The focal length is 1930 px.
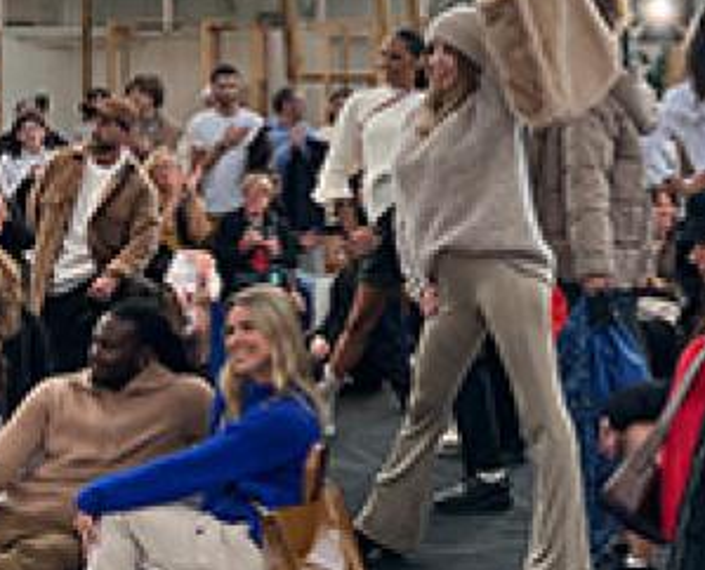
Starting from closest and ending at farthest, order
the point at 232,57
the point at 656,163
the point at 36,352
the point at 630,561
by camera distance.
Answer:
1. the point at 630,561
2. the point at 656,163
3. the point at 36,352
4. the point at 232,57

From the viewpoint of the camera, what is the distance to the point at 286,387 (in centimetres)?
414

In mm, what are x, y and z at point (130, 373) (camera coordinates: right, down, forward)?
(-514, 205, 4534)

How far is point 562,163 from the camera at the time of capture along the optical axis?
456cm

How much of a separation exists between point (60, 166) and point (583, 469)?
2788 millimetres

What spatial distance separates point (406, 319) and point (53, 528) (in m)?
2.91

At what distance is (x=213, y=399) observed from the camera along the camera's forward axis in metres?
4.59

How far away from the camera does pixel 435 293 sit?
14.9 feet

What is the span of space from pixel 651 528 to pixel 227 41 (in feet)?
56.1

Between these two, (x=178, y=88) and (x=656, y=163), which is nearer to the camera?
(x=656, y=163)

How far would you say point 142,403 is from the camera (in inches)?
179

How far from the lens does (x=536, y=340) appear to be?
4367 mm

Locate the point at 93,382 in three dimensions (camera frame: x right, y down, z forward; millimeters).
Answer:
(-606, 228, 4567)

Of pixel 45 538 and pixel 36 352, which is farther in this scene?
pixel 36 352

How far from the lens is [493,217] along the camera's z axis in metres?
4.37

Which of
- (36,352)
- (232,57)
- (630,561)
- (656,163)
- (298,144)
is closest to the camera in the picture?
(630,561)

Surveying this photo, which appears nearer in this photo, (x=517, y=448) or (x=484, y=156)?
(x=484, y=156)

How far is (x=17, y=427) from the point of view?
14.8ft

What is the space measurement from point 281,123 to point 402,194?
228 inches

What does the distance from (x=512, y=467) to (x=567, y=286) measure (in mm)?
1582

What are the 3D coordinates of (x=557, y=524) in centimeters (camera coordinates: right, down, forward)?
(47, 55, 444)

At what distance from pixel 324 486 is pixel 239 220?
13.3 feet

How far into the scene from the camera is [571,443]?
434cm
